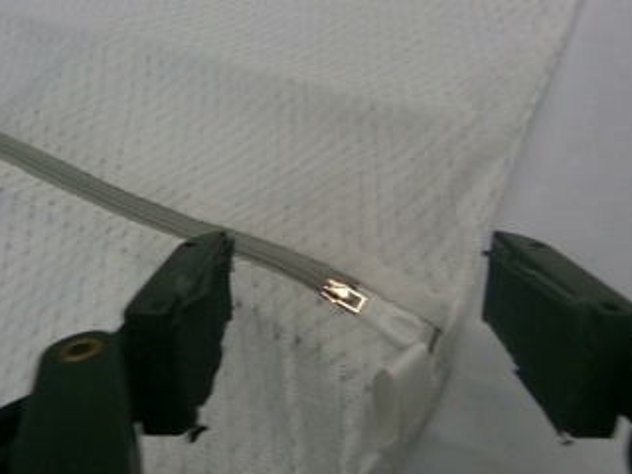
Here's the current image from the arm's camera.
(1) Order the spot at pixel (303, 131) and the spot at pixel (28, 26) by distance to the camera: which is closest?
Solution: The spot at pixel (303, 131).
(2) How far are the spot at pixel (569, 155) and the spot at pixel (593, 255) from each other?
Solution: 1.7 inches.
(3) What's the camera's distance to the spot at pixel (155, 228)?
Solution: 6.6 inches.
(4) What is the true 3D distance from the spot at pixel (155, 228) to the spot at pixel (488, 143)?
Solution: 5.4 inches.
